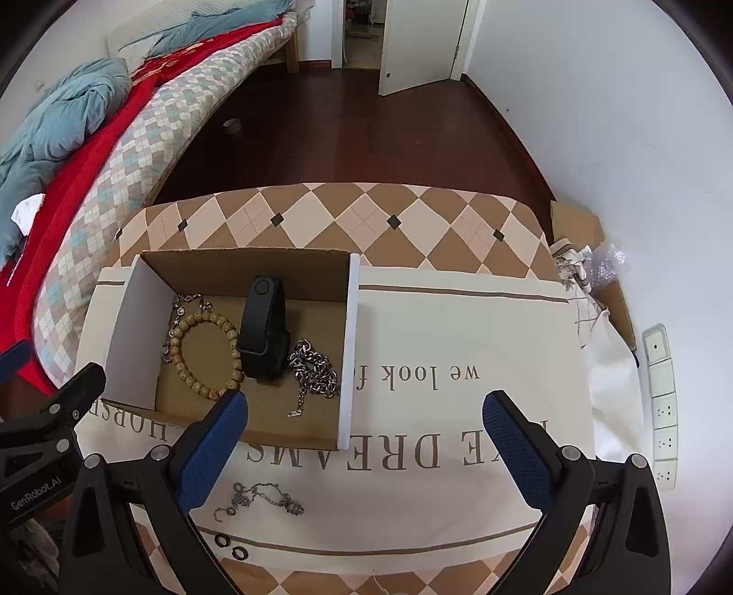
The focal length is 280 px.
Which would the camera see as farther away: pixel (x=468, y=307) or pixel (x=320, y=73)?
Probably pixel (x=320, y=73).
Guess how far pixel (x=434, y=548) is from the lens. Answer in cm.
Somewhere near 16.2 centimeters.
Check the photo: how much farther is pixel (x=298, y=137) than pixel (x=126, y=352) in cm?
Estimated 87.6 centimeters.
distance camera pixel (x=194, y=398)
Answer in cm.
The camera is 19.9 centimeters from pixel (x=194, y=398).
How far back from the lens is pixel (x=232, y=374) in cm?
I'd say 20.7 centimeters.
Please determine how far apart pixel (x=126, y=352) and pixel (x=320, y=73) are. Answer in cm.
That's roughly 208.0 centimeters.
